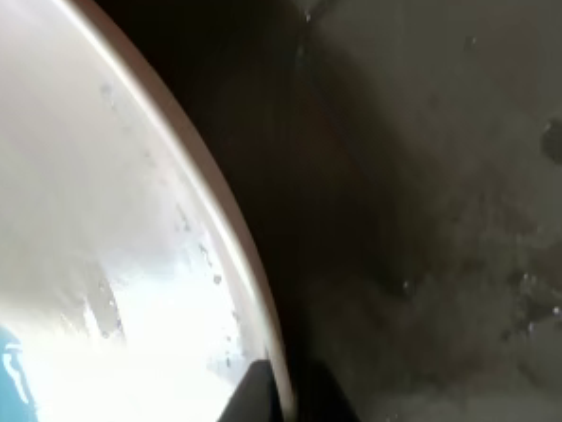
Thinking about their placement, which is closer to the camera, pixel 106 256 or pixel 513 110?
pixel 513 110

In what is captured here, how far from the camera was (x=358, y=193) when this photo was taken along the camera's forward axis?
0.087 m

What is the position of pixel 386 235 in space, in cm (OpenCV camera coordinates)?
(1.5, 0.3, 8.8)

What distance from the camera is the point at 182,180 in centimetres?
8.9

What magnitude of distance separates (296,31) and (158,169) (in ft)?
0.094

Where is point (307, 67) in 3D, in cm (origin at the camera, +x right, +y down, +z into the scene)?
(0.4, -1.9, 8.1)

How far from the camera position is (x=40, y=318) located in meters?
0.111

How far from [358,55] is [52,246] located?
60 mm

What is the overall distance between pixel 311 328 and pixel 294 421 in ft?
0.048

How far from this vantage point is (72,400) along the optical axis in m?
0.117

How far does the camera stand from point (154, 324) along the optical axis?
10.3 cm

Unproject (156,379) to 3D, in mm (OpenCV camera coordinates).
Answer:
(-21, 29, 108)

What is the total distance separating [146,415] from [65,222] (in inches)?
1.51

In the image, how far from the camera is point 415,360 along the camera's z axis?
0.096m

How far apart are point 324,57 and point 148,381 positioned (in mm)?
64

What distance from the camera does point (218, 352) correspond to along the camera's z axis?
101 mm

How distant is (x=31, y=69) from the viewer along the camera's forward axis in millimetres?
89

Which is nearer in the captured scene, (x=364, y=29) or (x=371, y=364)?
(x=364, y=29)

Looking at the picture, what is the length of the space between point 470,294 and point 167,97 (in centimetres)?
5.2

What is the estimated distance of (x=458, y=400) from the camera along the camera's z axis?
97 mm

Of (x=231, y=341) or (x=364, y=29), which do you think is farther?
(x=231, y=341)
